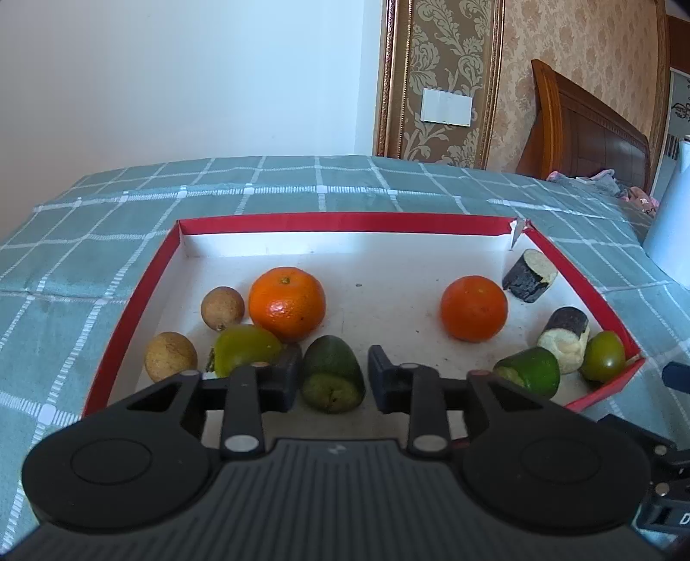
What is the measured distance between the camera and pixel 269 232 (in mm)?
254

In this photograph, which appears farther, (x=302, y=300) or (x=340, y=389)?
(x=302, y=300)

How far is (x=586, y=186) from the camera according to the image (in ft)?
2.989

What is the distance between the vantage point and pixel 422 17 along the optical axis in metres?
0.583

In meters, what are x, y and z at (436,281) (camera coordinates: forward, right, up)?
(0.243, 0.078, -0.006)

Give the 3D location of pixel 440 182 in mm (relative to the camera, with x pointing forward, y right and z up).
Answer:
(468, 162, 141)

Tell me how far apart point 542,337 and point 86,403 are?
0.247 m

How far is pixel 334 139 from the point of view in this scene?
788mm

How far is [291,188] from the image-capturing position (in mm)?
398

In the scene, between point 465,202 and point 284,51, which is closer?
point 465,202

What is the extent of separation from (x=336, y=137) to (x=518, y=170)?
28.46 inches

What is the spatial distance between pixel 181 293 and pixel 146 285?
37 mm

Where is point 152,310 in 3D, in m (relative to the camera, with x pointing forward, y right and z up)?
(0.179, -0.116, -0.024)

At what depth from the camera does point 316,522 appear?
0.040 m

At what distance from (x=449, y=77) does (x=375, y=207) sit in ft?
2.001

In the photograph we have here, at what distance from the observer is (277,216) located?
0.252m

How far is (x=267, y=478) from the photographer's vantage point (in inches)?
1.95

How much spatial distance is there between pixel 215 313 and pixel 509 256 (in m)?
0.262

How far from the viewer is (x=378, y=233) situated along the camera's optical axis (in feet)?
0.872

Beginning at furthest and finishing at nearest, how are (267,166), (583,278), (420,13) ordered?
(420,13)
(267,166)
(583,278)

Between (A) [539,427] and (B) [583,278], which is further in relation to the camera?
(B) [583,278]

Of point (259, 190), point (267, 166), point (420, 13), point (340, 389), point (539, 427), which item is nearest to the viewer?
point (539, 427)

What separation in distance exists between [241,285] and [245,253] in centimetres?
4.0
